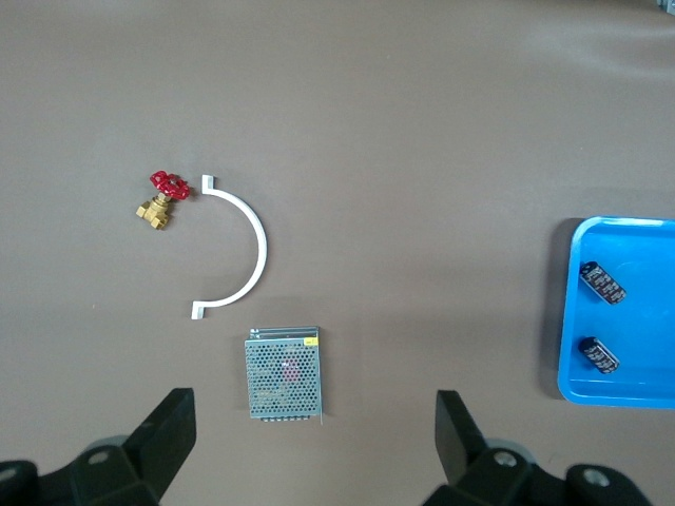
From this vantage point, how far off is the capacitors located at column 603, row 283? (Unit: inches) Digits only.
21.8
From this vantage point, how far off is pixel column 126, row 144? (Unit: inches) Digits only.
22.2
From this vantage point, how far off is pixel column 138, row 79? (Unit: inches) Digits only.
21.9
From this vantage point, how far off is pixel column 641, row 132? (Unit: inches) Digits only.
22.4
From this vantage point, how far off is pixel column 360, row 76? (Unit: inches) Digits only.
22.0
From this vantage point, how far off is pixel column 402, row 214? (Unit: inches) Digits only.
22.6
